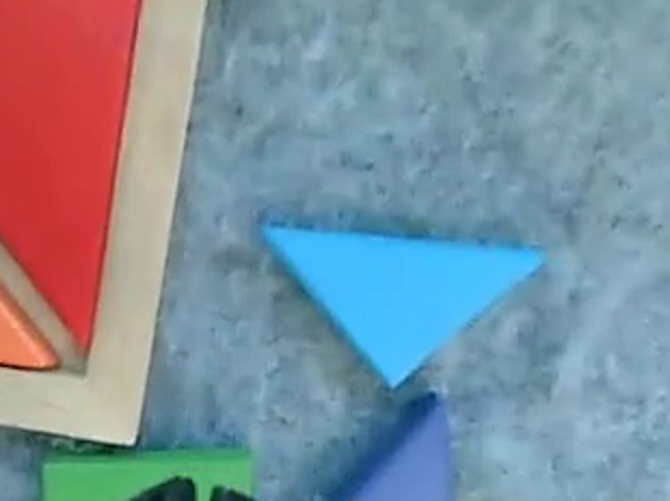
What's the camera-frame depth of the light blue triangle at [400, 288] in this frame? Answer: 16.1 centimetres
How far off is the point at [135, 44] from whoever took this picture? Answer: 15.4 centimetres
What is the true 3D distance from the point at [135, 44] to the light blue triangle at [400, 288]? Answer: 5.7 centimetres
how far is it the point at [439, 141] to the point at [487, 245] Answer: 2.0 centimetres
